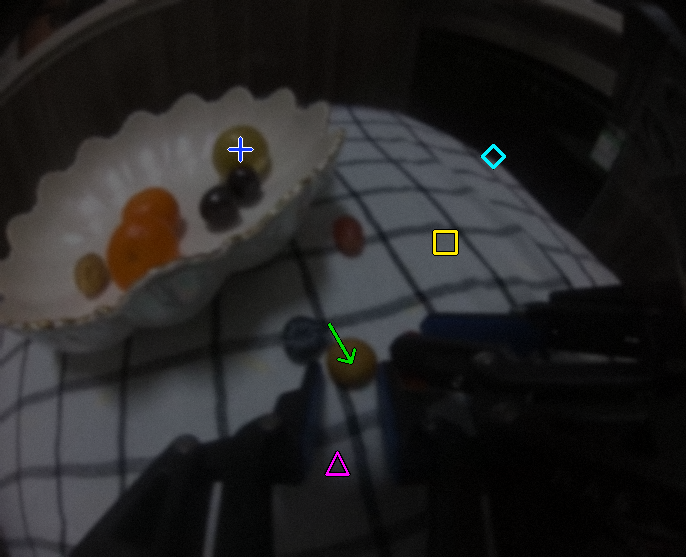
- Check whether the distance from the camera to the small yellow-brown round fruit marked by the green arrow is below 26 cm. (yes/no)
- yes
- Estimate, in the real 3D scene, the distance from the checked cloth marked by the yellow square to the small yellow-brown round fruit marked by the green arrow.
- Around 11.5 cm, point to point.
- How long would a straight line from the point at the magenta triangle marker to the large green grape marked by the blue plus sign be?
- Just about 20.9 cm.
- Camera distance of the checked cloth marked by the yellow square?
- Depth: 18.7 cm.
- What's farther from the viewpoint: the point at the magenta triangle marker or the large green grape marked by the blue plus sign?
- The large green grape marked by the blue plus sign is deeper.
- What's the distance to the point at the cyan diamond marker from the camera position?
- Looks like 51.6 cm.
